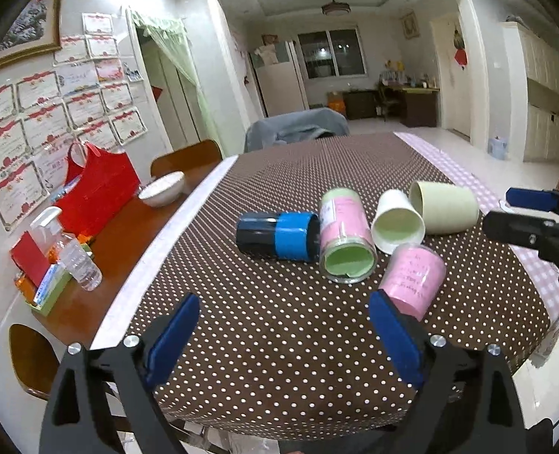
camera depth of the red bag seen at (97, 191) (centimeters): 65.4
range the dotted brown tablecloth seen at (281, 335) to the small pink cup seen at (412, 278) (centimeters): 14.4
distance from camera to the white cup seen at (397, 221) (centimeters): 26.8
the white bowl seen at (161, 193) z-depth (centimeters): 59.9
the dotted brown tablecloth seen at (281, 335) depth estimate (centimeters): 22.2
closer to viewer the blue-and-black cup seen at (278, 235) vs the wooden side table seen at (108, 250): blue-and-black cup
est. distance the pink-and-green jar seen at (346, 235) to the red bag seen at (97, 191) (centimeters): 88.5
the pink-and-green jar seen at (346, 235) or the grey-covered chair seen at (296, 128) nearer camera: pink-and-green jar
